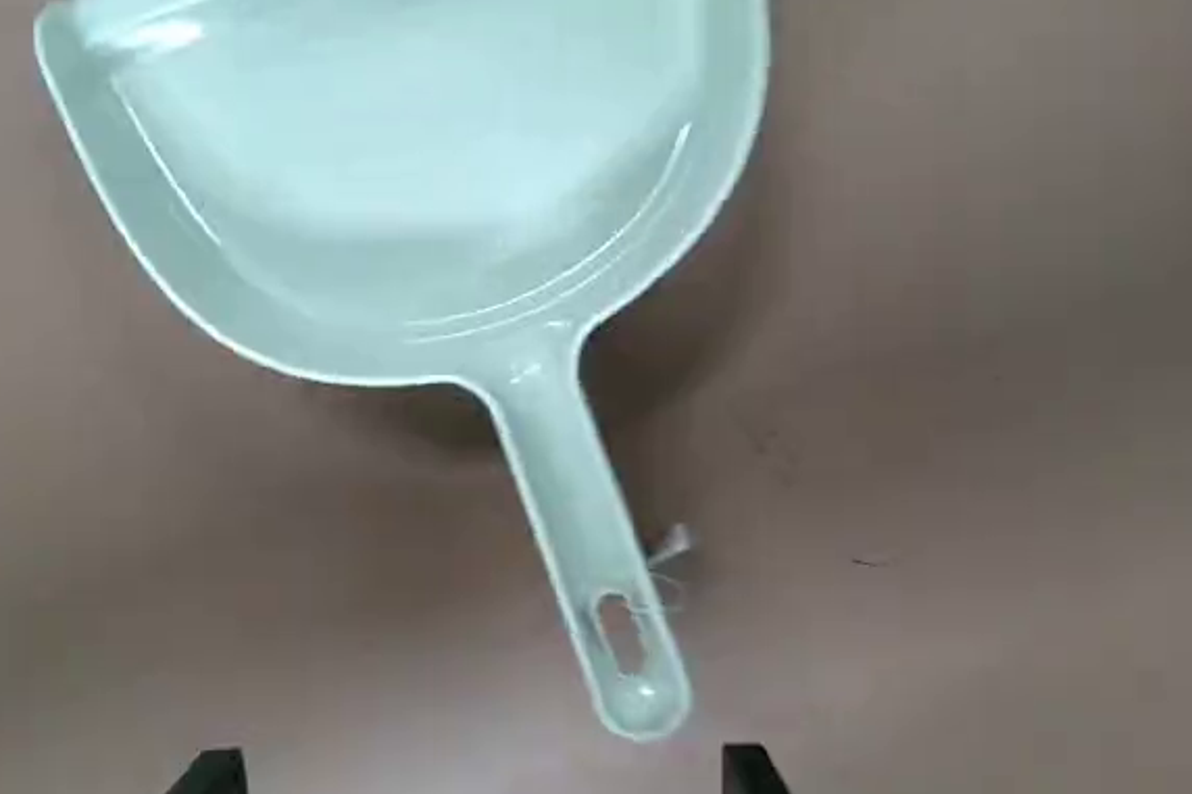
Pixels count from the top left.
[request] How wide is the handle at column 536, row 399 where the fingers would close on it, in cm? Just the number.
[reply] 2.8
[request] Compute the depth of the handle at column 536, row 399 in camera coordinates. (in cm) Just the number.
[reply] 25.0
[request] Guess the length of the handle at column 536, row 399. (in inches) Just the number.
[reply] 4.9
